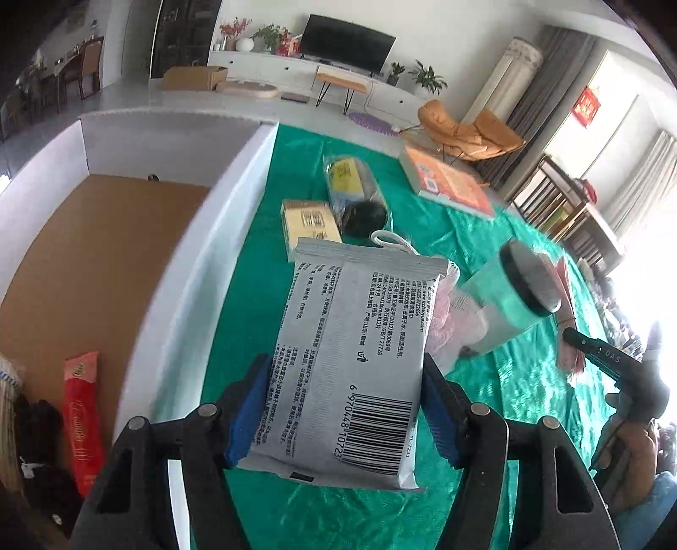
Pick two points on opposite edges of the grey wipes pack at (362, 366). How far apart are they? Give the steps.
True span ≈ 6.1 cm
Edges: (273, 354), (422, 374)
Span in the image = √((422 − 273)² + (374 − 354)²) = 150 px
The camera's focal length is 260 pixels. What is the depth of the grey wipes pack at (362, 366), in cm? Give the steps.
Distance = focal length × true span ÷ span in the image = 260 × 6.1 ÷ 150 = 10.6 cm
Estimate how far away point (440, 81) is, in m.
1.904
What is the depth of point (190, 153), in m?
0.239
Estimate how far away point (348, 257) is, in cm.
13.1
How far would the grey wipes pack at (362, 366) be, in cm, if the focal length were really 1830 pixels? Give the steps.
Distance = focal length × true span ÷ span in the image = 1830 × 6.1 ÷ 150 = 74.4 cm
